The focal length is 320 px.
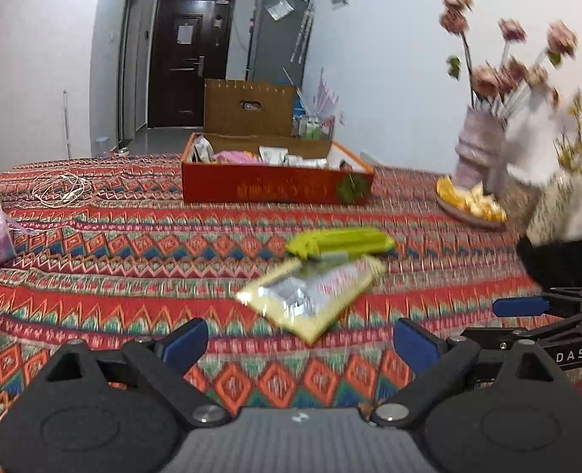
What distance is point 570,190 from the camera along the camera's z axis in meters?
0.463

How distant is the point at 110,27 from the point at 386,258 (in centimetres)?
332.9

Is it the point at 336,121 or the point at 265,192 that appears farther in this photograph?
the point at 336,121

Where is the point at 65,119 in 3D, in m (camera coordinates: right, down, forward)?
(-1.996, -1.039, 2.120)

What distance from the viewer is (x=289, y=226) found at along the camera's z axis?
462 millimetres

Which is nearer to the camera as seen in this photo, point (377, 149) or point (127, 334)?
point (127, 334)

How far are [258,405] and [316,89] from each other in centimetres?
269.1

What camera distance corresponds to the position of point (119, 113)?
307.8 centimetres

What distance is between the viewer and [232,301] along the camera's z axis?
0.311 metres

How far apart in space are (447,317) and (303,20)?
316.2 centimetres

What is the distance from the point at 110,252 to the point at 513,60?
866 millimetres

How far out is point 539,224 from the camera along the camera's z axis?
1.737 ft

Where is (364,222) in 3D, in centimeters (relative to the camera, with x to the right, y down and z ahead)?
(12.0, -2.4, 51.0)

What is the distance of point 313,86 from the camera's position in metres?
2.564

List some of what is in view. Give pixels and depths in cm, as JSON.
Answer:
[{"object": "desk", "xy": [136, 259], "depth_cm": 34.7}]

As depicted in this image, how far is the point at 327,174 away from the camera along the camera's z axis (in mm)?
514

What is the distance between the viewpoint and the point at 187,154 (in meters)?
0.511

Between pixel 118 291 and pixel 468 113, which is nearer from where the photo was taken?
pixel 118 291
